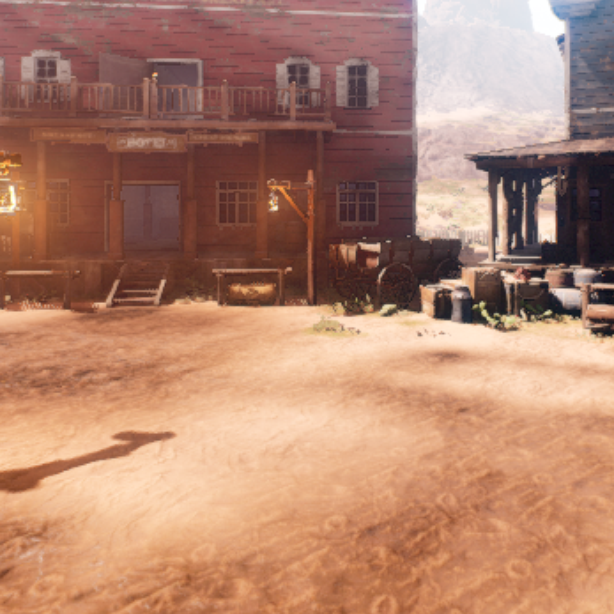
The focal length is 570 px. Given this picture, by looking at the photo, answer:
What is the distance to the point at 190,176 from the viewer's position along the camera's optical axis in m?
16.1

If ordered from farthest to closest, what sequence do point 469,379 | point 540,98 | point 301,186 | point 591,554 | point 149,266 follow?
1. point 540,98
2. point 149,266
3. point 301,186
4. point 469,379
5. point 591,554

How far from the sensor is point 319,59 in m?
18.0

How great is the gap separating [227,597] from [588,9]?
50.9ft

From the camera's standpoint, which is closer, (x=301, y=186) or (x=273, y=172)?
(x=301, y=186)

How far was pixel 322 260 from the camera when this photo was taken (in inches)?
646

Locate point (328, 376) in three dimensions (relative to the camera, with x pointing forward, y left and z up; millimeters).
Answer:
(8587, -348, -941)

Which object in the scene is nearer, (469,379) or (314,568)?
(314,568)

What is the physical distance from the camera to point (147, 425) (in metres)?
6.98

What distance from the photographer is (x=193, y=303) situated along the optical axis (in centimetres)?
1494

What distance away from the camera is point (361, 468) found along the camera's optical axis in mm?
5706

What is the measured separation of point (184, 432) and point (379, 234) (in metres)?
13.5

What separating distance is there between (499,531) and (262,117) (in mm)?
16254

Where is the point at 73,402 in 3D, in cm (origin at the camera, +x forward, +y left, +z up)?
(784, 289, -111)

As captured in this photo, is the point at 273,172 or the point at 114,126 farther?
the point at 273,172

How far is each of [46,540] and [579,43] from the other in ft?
50.9

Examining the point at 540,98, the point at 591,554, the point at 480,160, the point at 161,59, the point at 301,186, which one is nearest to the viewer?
the point at 591,554

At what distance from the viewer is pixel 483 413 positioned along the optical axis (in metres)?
6.93

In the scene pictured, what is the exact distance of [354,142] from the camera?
18.5m

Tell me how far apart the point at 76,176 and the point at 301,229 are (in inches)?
296

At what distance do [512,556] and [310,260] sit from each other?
1055 cm

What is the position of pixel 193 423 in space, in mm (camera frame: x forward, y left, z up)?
(6985, 1250, -1258)

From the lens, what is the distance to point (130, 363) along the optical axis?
31.5 ft
